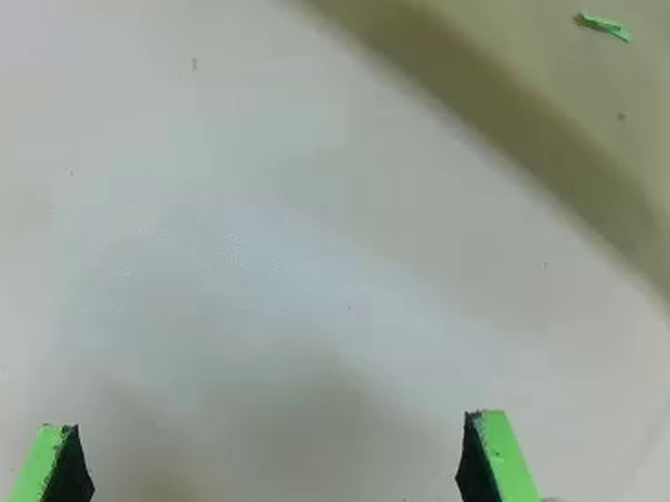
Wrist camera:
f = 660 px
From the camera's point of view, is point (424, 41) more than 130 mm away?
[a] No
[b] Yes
[b]
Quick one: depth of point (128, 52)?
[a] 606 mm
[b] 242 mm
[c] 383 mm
[b]
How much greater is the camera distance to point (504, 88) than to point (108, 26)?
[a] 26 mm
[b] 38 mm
[b]
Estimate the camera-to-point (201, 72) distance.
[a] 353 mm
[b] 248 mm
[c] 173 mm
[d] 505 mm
[b]
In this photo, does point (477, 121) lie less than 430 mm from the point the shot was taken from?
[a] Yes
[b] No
[a]
